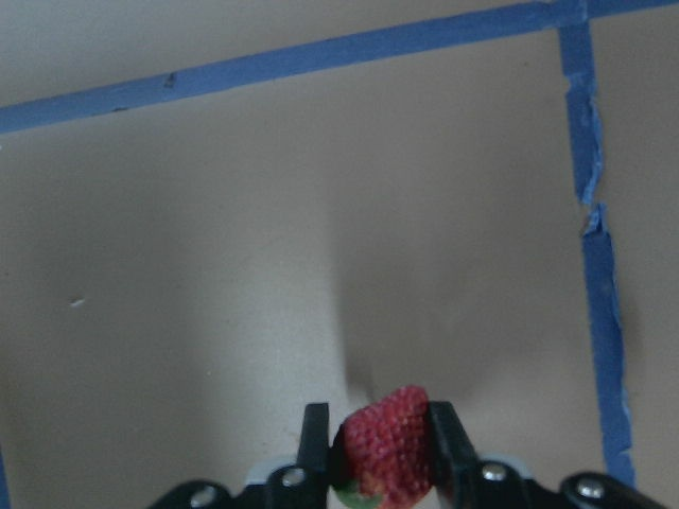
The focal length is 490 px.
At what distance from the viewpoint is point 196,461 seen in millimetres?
185

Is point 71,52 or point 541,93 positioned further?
point 71,52

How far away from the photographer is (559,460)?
16.7cm

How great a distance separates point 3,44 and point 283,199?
0.405ft

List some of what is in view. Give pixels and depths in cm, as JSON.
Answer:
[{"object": "strawberry", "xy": [387, 448], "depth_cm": 13.3}]

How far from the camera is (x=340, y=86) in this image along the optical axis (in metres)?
0.169

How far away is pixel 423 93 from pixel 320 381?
0.106 metres

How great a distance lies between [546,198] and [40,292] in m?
0.188

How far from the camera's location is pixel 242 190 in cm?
17.6

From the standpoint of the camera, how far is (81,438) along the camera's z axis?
19.1 cm

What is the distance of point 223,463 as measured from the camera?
0.601 feet

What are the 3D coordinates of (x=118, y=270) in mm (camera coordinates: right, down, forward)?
(-83, 5, 184)

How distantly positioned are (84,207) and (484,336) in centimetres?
15.3

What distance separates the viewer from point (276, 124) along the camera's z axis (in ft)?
0.565

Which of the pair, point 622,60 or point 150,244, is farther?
point 150,244

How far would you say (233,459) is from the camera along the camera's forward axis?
7.18 inches

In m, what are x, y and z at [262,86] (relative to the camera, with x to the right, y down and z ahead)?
(-0.027, -0.060, 0.172)
